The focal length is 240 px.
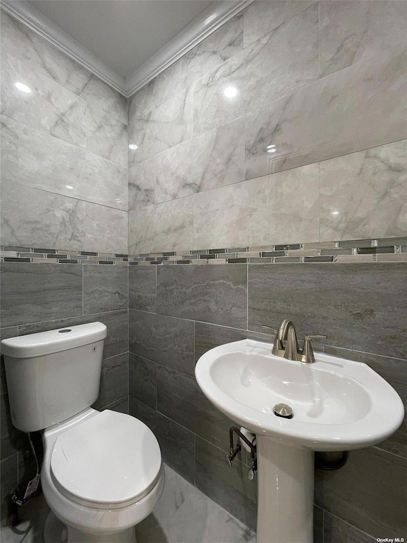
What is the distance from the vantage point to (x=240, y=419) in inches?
21.9

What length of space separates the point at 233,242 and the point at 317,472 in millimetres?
991

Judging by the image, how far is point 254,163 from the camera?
1.08m

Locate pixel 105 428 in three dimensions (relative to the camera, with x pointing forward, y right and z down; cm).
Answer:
(108, -45, 72)

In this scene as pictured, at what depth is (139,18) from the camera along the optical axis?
1.22 m

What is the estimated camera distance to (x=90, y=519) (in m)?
0.74

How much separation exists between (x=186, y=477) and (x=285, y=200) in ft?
5.22

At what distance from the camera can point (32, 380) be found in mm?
1060

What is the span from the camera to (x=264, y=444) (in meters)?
0.76

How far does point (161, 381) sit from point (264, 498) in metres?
0.83

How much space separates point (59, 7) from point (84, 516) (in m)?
2.16

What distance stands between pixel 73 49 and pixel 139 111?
1.45 feet

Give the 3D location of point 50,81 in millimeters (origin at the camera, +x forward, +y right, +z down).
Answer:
(1292, -836, -1039)

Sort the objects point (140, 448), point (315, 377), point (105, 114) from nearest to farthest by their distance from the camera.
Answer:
point (315, 377) → point (140, 448) → point (105, 114)

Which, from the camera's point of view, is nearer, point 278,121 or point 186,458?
point 278,121

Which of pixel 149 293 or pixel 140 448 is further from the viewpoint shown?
pixel 149 293

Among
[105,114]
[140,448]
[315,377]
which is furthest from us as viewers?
[105,114]

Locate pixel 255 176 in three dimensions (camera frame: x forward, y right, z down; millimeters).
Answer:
(1073, 235, -430)

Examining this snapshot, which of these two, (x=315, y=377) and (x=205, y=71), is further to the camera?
(x=205, y=71)

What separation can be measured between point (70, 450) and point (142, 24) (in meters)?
2.06

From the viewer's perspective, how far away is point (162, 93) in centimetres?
147

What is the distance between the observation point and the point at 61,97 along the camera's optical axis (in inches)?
52.7

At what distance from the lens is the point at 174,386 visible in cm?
140
